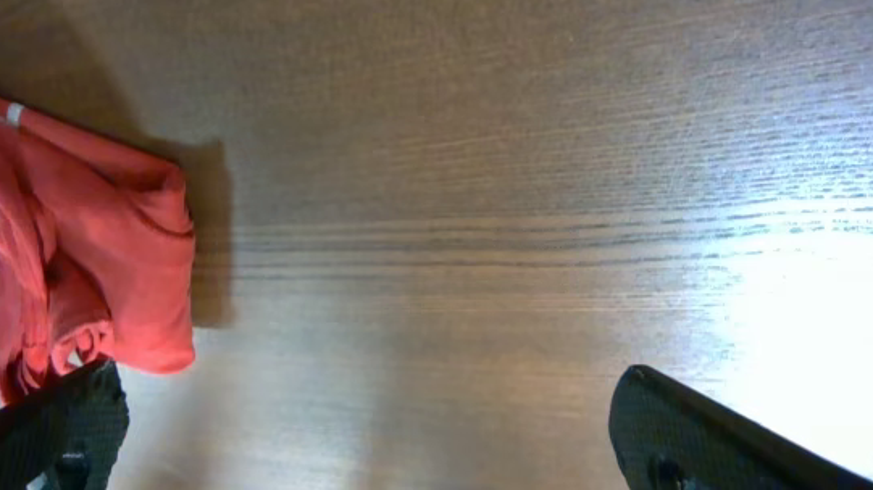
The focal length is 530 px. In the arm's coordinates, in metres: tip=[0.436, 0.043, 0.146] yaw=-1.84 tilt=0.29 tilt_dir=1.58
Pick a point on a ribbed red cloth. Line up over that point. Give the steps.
Ribbed red cloth: pixel (26, 226)
Where the gripper would land: (471, 111)
Error right in the image: about -0.210 m
Error up in the image: about -0.064 m
Image right, in the arm's axes = (cos(yaw), sin(yaw)) = (cos(-1.84), sin(-1.84)) = (-0.266, -0.964)
Image up, in the arm's axes = (-sin(yaw), cos(yaw)) = (0.964, -0.266)
Move = error right * image right + error up * image up = -0.210 * (-0.266, -0.964) + (-0.064) * (0.964, -0.266) = (-0.006, 0.219) m
New position = tip + move = (0.436, 0.043) + (-0.006, 0.219) = (0.430, 0.262) m
Distance to move = sqrt((-0.006)^2 + 0.219^2) = 0.219 m
Already lined up (within 0.02 m)? 0.219 >= 0.02, so no
